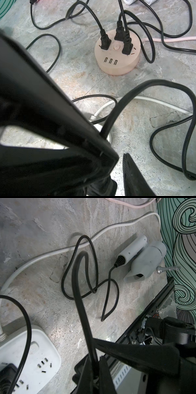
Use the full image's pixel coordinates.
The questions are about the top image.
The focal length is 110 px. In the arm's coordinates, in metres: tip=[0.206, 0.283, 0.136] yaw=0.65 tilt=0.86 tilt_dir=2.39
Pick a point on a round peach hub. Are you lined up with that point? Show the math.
Round peach hub: at (117, 54)
Spot straight below the gripper: (104, 159)
Offset right in the image ~ 0.009 m
Offset up in the image ~ 0.189 m
Image right, in the arm's axes = (cos(yaw), sin(yaw)) = (cos(0.65), sin(0.65)) = (0.796, 0.605)
Image up, in the arm's axes = (-sin(yaw), cos(yaw)) = (-0.605, 0.796)
Move = offset right * image right + offset up * image up = 0.009 * (0.796, 0.605) + 0.189 * (-0.605, 0.796) = (-0.107, 0.156) m
Goal = tip + move = (0.206, 0.283) + (-0.107, 0.156) = (0.099, 0.439) m
Distance to move = sqrt((-0.107)**2 + 0.156**2) = 0.189 m
Lined up (within 0.02 m)? 0.189 >= 0.02, so no
